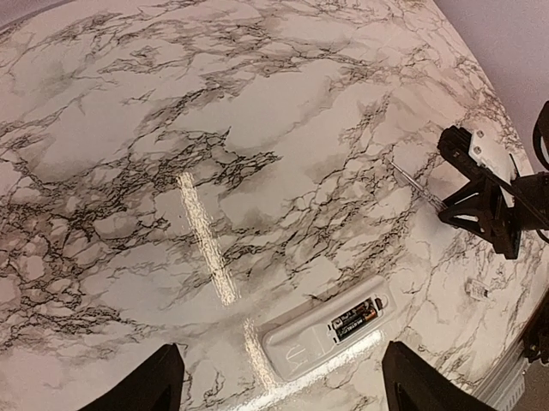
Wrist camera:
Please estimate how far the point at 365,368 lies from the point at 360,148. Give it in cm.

23.6 cm

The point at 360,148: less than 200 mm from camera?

no

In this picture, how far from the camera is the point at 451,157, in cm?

23.2 cm

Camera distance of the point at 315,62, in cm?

32.5 cm

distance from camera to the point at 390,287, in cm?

28.2 cm

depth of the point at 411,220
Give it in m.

0.310 m

